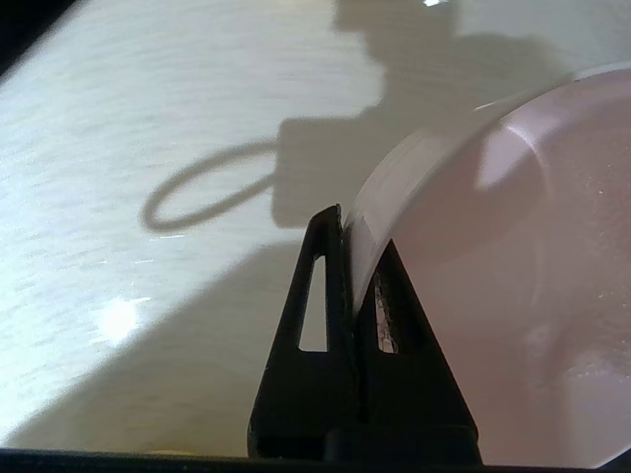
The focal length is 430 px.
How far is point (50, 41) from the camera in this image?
22.2 cm

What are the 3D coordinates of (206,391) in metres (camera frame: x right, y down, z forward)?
(-0.069, 0.097, 0.264)

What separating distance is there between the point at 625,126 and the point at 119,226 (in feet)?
0.79

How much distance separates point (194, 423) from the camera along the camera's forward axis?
264 millimetres

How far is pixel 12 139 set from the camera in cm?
22.7

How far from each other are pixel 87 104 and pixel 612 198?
0.825 ft

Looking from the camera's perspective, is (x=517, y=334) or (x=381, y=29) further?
(x=381, y=29)

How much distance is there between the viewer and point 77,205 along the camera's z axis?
9.57 inches

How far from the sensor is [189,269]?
25.8 cm

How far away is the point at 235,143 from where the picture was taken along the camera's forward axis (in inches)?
9.96

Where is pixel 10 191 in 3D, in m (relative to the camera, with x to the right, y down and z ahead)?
(-0.172, -0.025, 0.232)

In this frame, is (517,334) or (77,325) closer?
(517,334)

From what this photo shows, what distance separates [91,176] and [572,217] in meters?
0.24

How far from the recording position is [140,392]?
0.26 m

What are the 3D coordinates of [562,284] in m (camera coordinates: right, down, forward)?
(0.092, 0.018, 0.162)

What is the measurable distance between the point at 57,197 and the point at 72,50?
0.08 metres

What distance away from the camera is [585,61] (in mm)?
268

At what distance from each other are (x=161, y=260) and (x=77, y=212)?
5.5cm

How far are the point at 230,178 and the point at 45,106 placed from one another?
10.7 cm

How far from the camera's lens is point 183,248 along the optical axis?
0.26 meters

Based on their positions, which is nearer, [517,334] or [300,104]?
[517,334]
